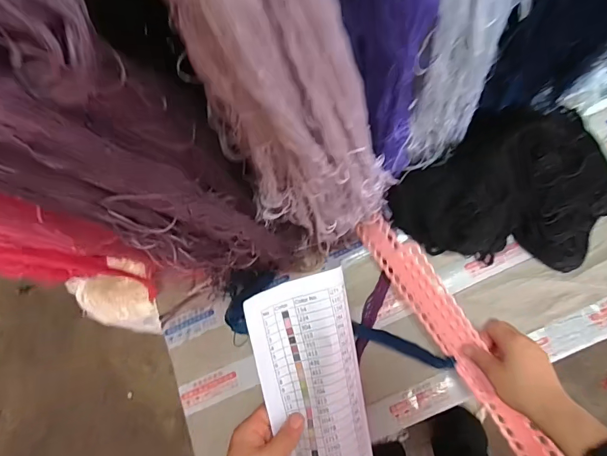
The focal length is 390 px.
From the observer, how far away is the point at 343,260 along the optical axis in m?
0.625

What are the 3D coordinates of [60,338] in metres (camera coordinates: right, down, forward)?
(-0.723, 0.327, 1.276)

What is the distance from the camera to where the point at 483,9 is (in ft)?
0.920

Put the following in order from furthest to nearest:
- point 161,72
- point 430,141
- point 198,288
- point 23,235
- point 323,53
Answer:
1. point 198,288
2. point 430,141
3. point 23,235
4. point 161,72
5. point 323,53

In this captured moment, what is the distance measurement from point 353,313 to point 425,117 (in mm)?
326

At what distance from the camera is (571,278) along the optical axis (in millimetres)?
552

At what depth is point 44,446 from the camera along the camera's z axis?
1.215 meters

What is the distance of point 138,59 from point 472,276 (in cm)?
53.5

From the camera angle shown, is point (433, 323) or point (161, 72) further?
point (433, 323)

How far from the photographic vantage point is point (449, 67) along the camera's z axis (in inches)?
13.19

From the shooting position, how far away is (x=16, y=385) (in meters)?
1.287

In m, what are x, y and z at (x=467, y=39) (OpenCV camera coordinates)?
(0.140, -0.161, 0.304)

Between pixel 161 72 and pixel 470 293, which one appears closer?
pixel 161 72

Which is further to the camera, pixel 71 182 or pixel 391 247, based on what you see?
pixel 391 247

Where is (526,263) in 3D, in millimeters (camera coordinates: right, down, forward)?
(350, 56, 575)

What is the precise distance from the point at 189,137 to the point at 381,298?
0.426 metres

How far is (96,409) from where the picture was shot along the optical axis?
1211mm

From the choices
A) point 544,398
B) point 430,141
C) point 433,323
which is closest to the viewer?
point 544,398

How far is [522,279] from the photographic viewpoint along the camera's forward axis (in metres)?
0.568

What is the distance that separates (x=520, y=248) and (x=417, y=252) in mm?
192

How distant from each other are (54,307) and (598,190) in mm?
1424

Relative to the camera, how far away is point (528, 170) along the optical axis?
0.527m

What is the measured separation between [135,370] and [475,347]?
3.491 ft
